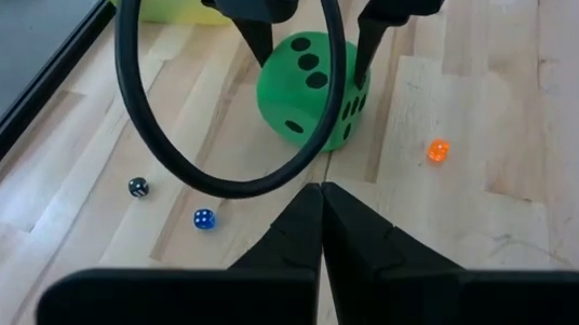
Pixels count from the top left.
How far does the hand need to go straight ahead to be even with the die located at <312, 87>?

170 millimeters

